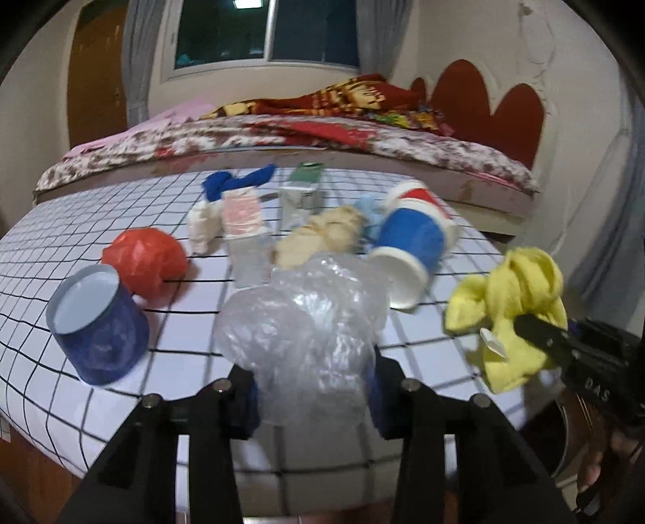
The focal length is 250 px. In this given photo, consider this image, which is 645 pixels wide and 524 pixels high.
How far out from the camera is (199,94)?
55.25 inches

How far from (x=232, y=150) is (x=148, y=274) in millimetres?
462

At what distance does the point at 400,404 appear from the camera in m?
0.071

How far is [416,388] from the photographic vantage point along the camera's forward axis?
7.3 centimetres

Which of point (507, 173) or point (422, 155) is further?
point (507, 173)

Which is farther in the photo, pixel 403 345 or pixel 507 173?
pixel 507 173

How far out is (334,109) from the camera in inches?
47.45

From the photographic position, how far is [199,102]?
1.318m

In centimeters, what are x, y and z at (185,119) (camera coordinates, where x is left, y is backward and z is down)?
(61.5, -88.0, -73.5)

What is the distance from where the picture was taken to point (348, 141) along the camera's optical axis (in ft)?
1.756

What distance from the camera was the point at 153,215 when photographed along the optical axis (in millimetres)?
306

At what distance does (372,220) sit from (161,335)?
0.225m

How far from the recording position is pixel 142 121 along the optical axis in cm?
131.4

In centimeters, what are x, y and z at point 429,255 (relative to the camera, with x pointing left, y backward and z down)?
(-8.6, -17.1, -1.4)

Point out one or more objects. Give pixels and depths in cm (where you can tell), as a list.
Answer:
- crumpled clear plastic bag (302,323)
- red plastic bag (145,262): 15.1 cm
- checked table (194,351): 14.9 cm
- dark blue cup (97,323)
- green carton (302,190): 25.0 cm
- blue cloth (238,181): 30.8 cm

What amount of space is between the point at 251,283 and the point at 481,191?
0.807 meters

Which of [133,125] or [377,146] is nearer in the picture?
[377,146]
